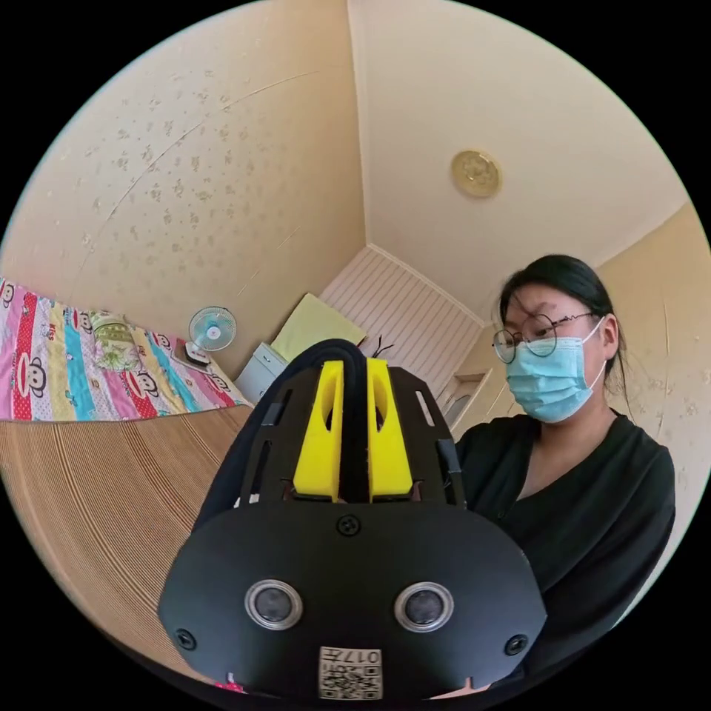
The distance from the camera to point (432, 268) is 2.74 metres.
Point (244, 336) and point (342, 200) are 2.00 metres apart.
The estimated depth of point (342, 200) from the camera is 2.02 metres.
